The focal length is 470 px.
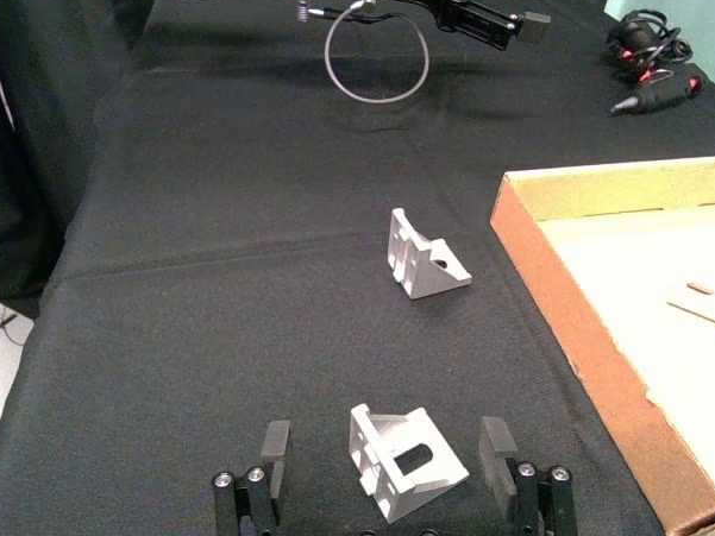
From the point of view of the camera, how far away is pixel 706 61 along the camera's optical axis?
2.597ft

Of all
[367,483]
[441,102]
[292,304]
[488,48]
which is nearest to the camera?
[367,483]

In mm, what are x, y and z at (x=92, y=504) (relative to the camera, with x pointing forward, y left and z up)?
(185, 107, -95)

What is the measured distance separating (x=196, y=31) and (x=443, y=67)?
0.28m

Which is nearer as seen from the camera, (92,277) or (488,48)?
(92,277)

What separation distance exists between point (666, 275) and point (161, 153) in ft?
1.18

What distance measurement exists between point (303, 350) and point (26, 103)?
0.84 meters

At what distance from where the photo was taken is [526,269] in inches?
10.80

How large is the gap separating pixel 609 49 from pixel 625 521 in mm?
471

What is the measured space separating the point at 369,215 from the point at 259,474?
210 millimetres

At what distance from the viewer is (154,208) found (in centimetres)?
31.0

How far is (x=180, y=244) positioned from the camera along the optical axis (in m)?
0.29

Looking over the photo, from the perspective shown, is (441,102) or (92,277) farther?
(441,102)

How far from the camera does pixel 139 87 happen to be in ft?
1.39

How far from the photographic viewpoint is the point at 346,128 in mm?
391

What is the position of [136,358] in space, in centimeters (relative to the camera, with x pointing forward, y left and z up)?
(23.2, 11.1, -4.5)

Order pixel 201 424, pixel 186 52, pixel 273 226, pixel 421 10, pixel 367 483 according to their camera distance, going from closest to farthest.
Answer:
pixel 367 483
pixel 201 424
pixel 273 226
pixel 186 52
pixel 421 10

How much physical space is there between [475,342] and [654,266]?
13.9 cm

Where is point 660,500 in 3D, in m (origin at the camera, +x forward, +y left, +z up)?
(0.189, -0.123, -0.094)

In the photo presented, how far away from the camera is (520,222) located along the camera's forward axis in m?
0.28

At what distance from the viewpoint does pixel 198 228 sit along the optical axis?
0.979 ft

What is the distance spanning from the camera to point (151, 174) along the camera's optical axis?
1.101 feet

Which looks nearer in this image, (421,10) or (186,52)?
(186,52)
